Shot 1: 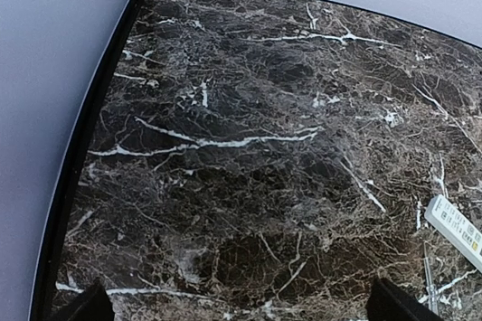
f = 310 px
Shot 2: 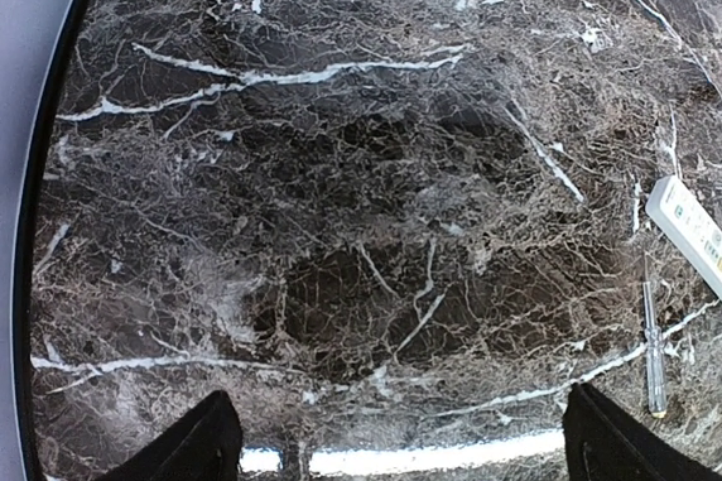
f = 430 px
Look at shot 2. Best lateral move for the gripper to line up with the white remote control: right.
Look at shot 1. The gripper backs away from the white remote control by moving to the left.
